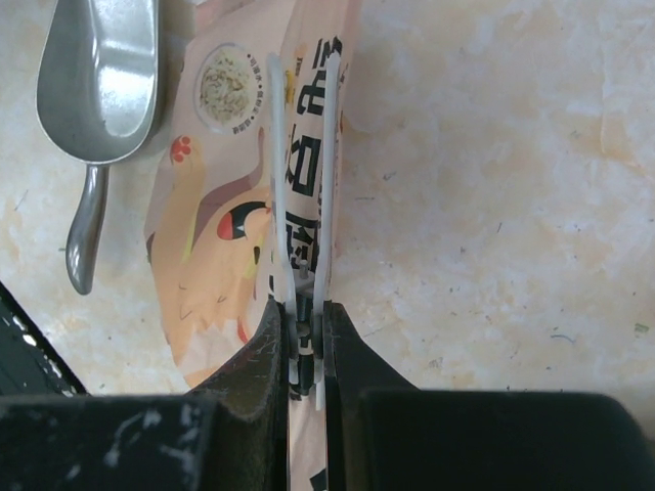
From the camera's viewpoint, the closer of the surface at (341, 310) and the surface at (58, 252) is the surface at (341, 310).
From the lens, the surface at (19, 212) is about 0.35 meters away.
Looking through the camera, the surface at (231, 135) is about 0.26 meters away.
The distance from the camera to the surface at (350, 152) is 0.32 meters.
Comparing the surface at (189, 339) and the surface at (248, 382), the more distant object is the surface at (189, 339).
